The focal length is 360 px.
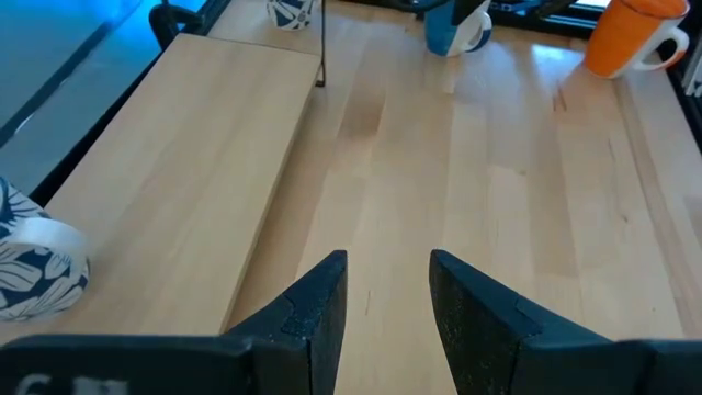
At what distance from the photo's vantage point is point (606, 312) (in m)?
0.34

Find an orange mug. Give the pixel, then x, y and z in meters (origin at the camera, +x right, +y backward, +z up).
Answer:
(634, 40), at (0.383, -0.479, 0.220)

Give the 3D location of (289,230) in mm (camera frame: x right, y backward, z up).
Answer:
(-69, -375, -31)

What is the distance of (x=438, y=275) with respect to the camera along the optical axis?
0.10m

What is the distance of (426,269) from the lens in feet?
1.18

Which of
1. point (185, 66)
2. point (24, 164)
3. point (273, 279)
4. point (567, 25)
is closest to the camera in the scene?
point (273, 279)

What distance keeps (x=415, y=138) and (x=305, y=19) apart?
270 mm

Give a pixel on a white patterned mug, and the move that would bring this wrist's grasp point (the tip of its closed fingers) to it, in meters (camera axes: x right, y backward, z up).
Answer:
(32,263), offset (-0.217, -0.117, -0.021)

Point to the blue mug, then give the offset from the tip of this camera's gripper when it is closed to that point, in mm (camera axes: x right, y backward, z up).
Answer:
(455, 26), offset (132, -384, 263)

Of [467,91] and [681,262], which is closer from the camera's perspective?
[681,262]

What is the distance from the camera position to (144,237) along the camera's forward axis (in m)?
0.31

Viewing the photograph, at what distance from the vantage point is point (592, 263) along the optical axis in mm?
373

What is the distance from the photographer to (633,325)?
34.0 cm

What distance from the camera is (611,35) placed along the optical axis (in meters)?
0.49

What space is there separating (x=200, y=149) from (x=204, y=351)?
37.1cm

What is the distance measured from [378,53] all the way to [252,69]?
0.671ft

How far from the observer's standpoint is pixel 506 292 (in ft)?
0.25

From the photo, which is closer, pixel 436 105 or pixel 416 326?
pixel 416 326

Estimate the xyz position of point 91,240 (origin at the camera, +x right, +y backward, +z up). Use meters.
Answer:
(-0.230, -0.308, -0.035)

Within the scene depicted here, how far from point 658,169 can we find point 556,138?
0.13 metres
